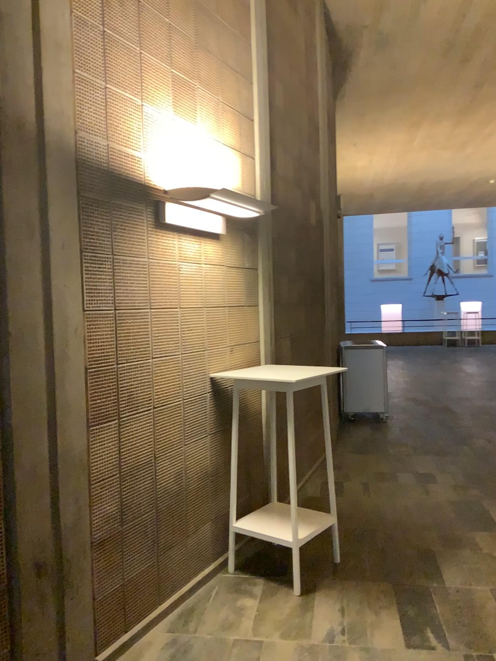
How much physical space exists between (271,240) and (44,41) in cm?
239

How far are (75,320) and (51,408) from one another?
1.22ft

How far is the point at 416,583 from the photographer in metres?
3.04

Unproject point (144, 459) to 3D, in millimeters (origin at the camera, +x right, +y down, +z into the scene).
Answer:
(-506, 675, 2711)

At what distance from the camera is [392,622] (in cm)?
268

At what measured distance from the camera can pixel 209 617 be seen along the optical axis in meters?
2.77

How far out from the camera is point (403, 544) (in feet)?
11.5

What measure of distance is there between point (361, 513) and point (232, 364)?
5.07 feet

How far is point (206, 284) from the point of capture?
326 centimetres

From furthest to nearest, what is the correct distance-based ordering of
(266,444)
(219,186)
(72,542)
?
(266,444) > (219,186) > (72,542)

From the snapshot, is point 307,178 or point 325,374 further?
point 307,178

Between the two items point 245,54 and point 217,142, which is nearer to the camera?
point 217,142

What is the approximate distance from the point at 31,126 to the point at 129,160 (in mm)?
591

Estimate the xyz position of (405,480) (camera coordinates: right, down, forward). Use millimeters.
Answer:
(1373, 1360, 4742)

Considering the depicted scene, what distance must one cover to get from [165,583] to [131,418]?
3.04ft

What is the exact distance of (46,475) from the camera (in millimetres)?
2152

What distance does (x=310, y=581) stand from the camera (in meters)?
3.08

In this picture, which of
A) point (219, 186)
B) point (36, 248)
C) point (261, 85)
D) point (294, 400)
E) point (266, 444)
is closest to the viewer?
point (36, 248)

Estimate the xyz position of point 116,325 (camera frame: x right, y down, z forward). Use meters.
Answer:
(-0.61, 0.01, 2.54)

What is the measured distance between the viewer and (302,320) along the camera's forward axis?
4.59 meters

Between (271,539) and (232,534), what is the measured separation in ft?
1.80

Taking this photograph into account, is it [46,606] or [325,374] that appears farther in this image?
[325,374]

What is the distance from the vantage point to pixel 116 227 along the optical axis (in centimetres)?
255
